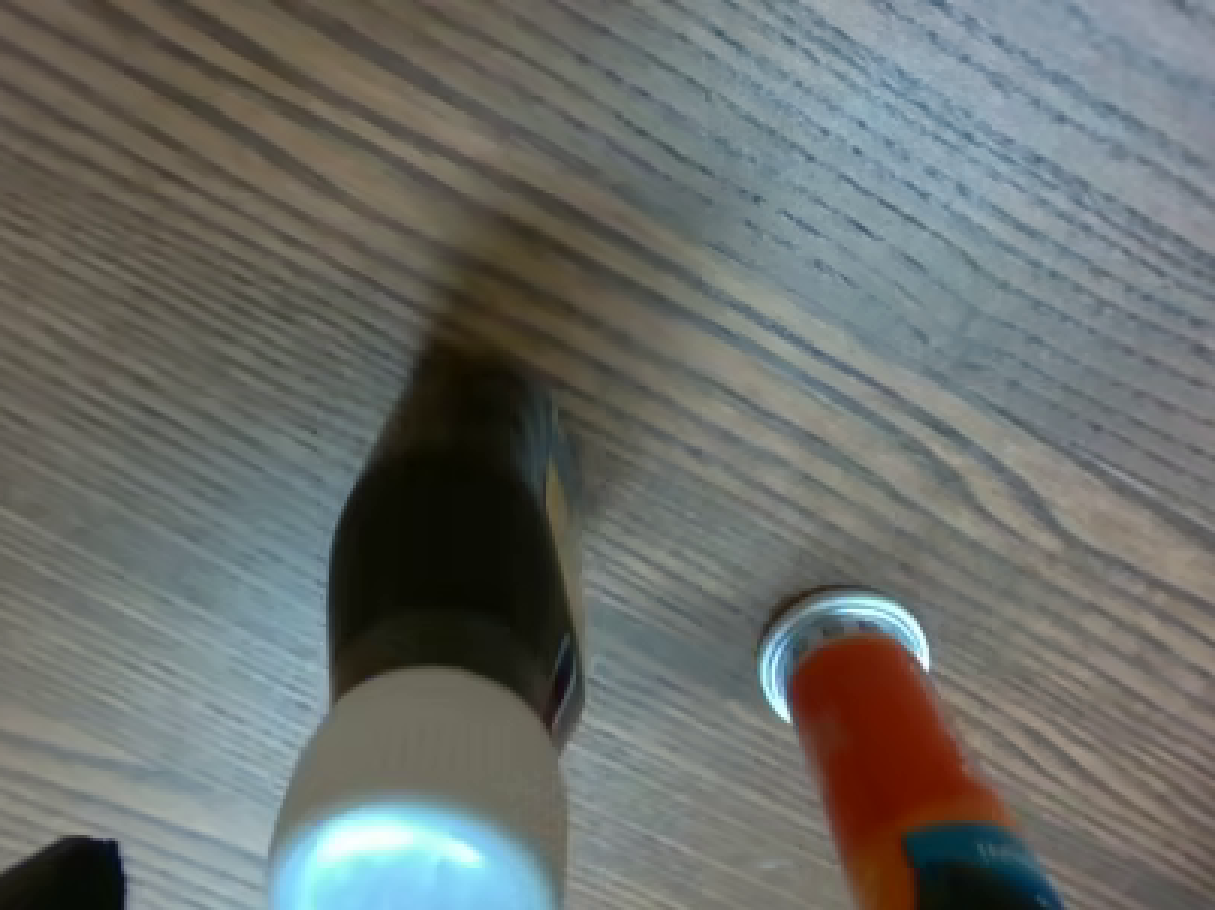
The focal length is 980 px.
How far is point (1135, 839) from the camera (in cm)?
22.5
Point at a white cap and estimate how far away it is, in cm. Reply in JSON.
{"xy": [426, 818], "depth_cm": 8.7}
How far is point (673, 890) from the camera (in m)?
0.239
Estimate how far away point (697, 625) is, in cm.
20.6
